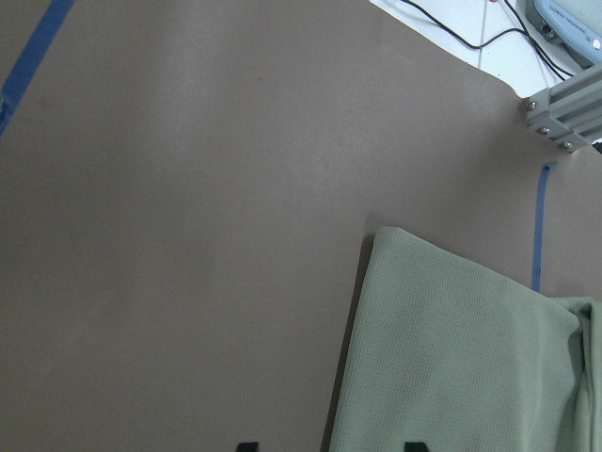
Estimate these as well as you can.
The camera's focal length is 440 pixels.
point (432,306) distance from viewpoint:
31.7 centimeters.
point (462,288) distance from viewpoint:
32.7 centimeters.
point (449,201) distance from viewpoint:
34.9 centimeters.
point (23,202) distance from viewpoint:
21.7 centimeters.
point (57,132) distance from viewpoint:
23.1 centimeters.
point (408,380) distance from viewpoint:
29.3 centimeters.
